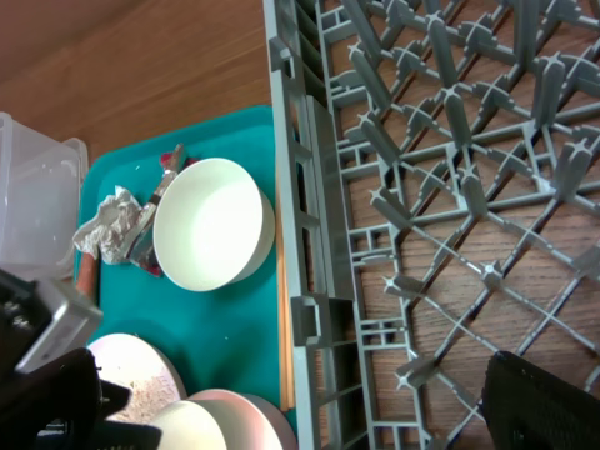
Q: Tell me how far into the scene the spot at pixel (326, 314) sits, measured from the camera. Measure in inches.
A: 10.8 inches
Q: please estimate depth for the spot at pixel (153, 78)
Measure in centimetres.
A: 50.6 centimetres
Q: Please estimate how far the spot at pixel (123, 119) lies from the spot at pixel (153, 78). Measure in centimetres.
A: 6.6 centimetres
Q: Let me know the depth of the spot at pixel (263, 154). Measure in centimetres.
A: 40.0 centimetres
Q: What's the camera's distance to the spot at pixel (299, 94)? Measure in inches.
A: 12.4 inches
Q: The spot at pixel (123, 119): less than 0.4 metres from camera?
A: nope
